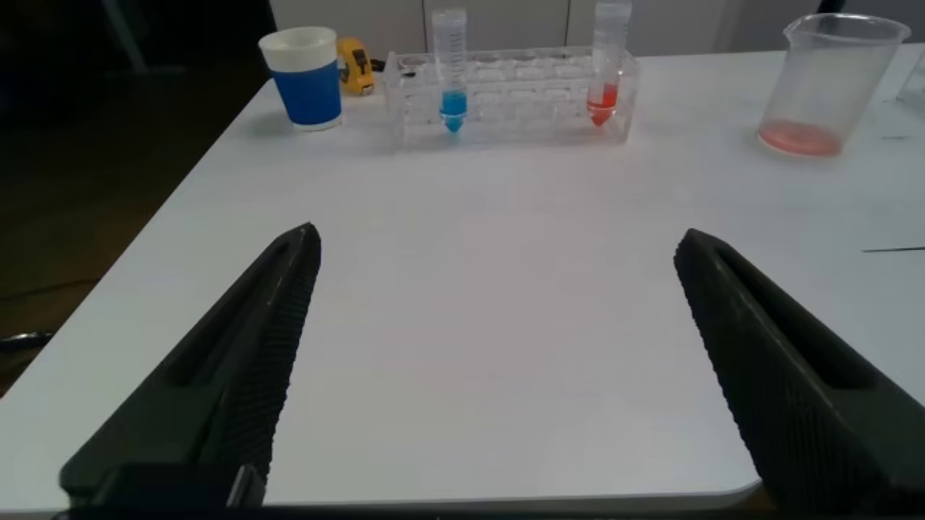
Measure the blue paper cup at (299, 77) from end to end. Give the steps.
Real size ~ 10.6 cm
Opposite edges: (296, 27), (303, 128)
Apparent size = sqrt((303 - 296)**2 + (128 - 27)**2) = 101 px
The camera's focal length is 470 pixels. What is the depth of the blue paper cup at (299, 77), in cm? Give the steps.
Distance from the camera = focal length * real size / apparent size = 470 * 10.6 / 101 = 49.3 cm
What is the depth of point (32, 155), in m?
2.126
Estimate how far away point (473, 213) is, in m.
0.386
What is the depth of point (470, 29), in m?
1.288
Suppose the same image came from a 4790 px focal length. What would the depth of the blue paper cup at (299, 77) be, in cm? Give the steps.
Distance from the camera = focal length * real size / apparent size = 4790 * 10.6 / 101 = 502.7 cm
